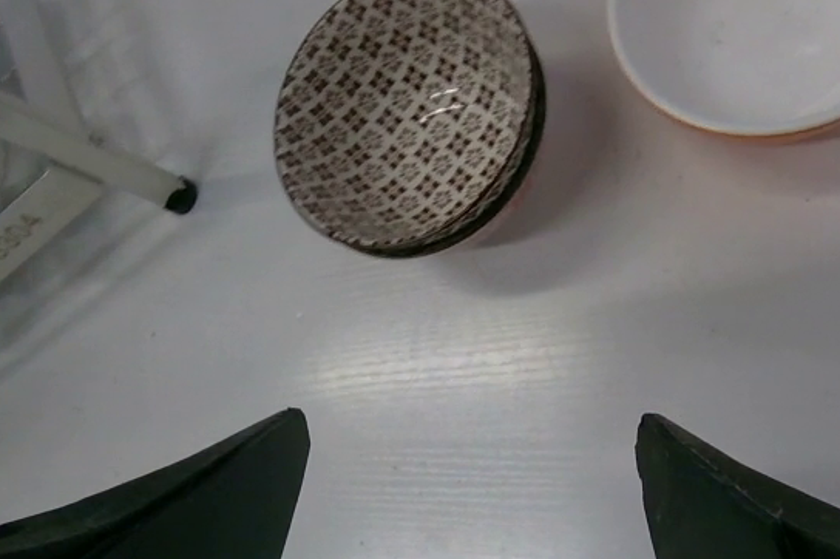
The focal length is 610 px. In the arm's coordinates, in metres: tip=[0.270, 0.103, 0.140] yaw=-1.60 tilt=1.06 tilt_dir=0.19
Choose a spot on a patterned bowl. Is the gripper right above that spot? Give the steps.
Patterned bowl: pixel (408, 115)
Spot straight below the gripper: (592, 435)
Gap right in the picture ≈ -0.077 m
Gap up in the picture ≈ 0.151 m
Picture right, in the arm's axes = (cos(yaw), sin(yaw)) = (cos(-1.60), sin(-1.60)) = (-0.029, -1.000)
Picture up, in the arm's axes = (-sin(yaw), cos(yaw)) = (1.000, -0.029)
Move = gap right · picture right + gap up · picture up = -0.077 · (-0.029, -1.000) + 0.151 · (1.000, -0.029) = (0.153, 0.073) m
Target = tip + move = (0.270, 0.103) + (0.153, 0.073) = (0.423, 0.176) m
Distance to move = √(0.153² + 0.073²) = 0.170 m
Lined up (within 0.02 m)? 0.170 ≥ 0.02, so no
